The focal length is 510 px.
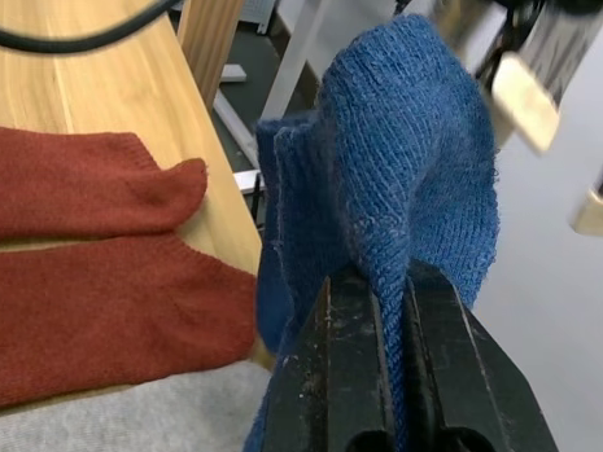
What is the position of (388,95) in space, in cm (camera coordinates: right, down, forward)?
(1.5, -2.3, 8.8)

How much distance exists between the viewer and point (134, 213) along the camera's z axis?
309mm

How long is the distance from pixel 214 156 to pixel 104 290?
0.14 metres

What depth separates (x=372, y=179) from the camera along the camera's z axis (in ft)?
0.28

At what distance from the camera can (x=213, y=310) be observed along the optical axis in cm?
28.5

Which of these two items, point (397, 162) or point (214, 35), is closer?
point (397, 162)

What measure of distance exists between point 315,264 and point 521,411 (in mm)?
60

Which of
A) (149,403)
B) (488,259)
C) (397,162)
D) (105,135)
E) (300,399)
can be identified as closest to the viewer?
(300,399)

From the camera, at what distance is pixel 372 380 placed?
63 mm

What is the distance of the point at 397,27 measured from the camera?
0.314 feet

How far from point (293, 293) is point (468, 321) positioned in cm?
5.6

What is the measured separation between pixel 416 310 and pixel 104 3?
46.9cm

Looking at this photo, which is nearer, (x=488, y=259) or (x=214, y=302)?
(x=488, y=259)

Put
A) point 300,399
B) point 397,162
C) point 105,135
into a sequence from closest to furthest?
point 300,399
point 397,162
point 105,135

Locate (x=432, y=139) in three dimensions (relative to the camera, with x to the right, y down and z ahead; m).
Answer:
(0.024, -0.016, 0.091)

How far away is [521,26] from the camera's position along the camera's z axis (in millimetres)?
112

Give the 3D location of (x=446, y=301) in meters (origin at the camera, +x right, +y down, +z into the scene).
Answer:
(0.022, 0.011, 0.076)

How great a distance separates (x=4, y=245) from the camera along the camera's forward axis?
0.910 feet

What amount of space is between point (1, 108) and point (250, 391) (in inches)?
9.15

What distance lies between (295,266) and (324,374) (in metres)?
0.06

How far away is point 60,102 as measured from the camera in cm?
34.8

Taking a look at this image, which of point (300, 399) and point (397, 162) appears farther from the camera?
point (397, 162)

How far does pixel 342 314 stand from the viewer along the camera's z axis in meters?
0.07
